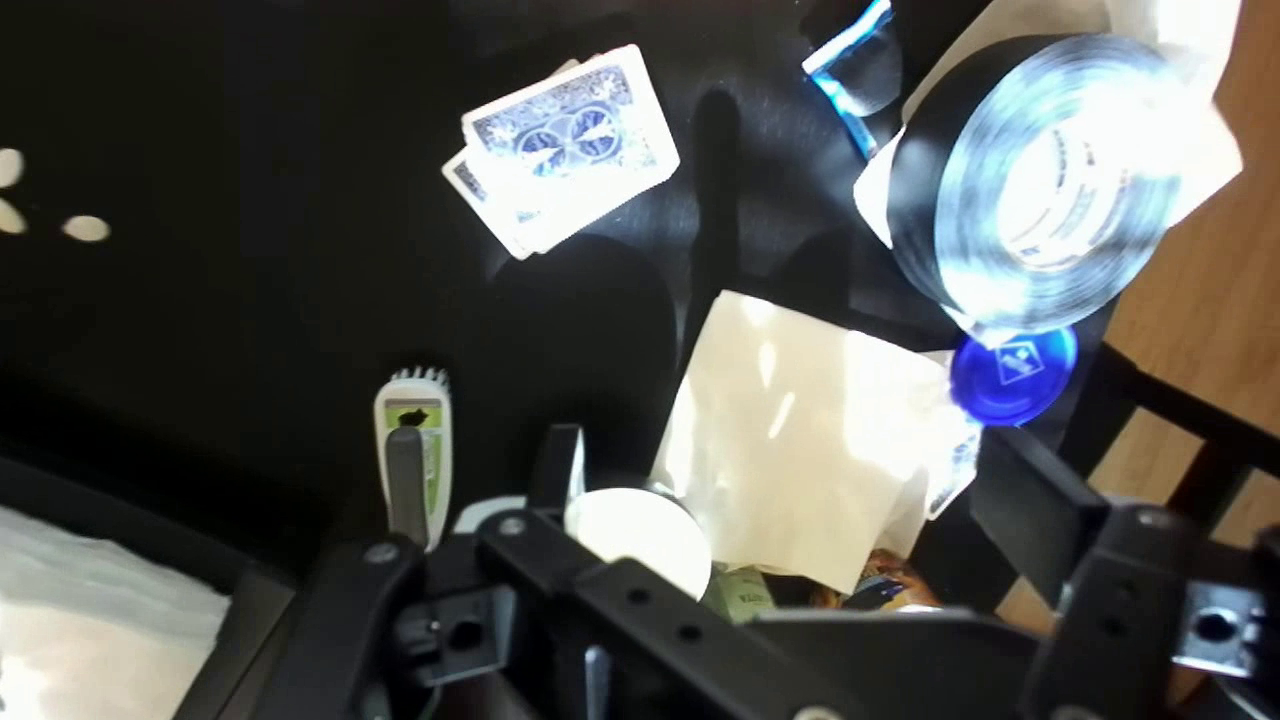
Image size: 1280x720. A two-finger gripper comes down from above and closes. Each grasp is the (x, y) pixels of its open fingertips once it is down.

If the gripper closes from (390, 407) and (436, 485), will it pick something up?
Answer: No

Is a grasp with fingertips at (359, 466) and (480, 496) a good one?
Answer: Yes

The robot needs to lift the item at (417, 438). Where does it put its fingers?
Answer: [[361, 459], [465, 454]]

